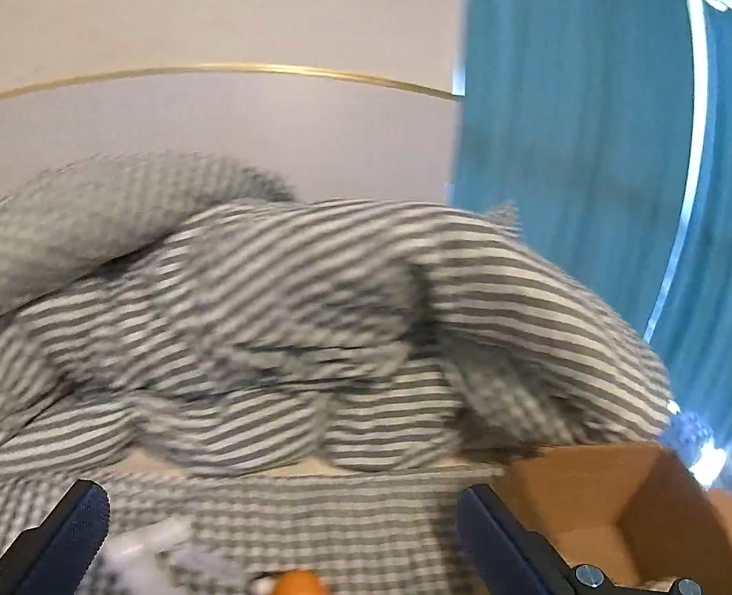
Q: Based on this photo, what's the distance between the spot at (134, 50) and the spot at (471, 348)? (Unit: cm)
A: 120.9 centimetres
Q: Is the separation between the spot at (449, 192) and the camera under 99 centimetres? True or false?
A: false
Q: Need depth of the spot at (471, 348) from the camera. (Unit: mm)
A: 513 millimetres
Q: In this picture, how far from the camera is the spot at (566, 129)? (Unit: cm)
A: 150.7 centimetres
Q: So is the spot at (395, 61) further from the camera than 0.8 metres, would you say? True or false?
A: true
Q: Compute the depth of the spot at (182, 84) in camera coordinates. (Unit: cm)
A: 105.5 centimetres
